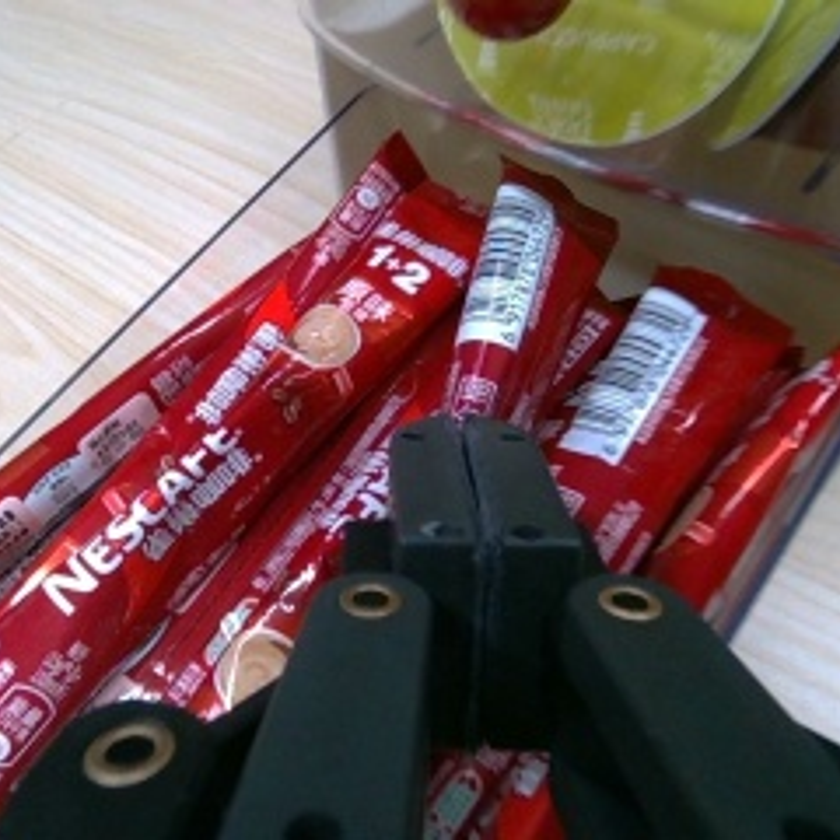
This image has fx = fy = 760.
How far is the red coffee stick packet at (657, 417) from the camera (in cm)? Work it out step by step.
Physical span ≈ 2.4 cm
Edges: (594, 372), (713, 458)
Span in the image = √((713 − 594)² + (458 − 372)²) = 147 px
Depth = focal length × physical span / span in the image = 760 × 2.4 / 147 = 12.4 cm
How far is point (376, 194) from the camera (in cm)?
16.3
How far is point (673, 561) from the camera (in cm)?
11.2
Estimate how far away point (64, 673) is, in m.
0.119
